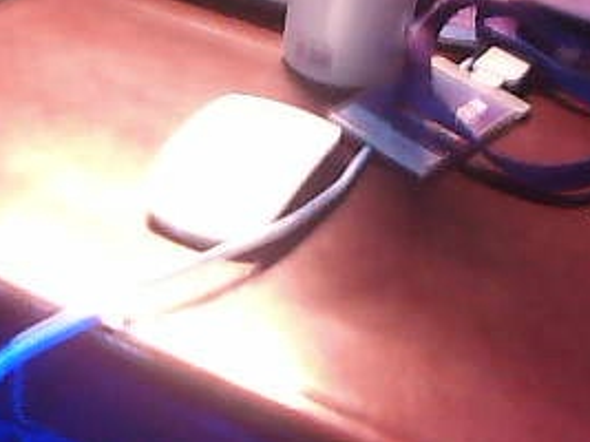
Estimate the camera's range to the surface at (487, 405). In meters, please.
0.343 meters
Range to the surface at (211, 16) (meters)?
0.565 meters
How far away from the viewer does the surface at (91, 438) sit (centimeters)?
36.7 centimeters
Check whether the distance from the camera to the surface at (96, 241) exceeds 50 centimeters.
No
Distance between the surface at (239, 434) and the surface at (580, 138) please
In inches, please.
10.4 inches
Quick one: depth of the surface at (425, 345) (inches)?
14.3 inches
